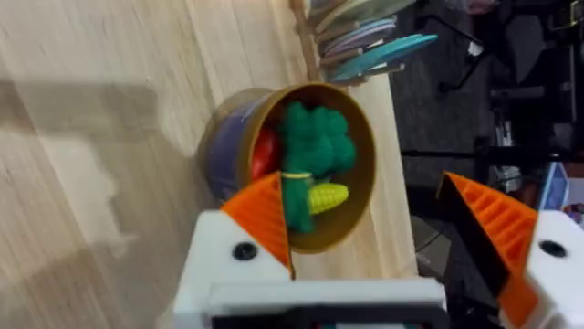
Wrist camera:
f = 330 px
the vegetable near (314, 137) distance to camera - 10.5 inches
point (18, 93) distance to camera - 8.8 inches
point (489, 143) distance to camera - 106.3 inches
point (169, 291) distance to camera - 11.7 inches
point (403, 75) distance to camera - 77.1 inches
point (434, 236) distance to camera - 82.3 inches
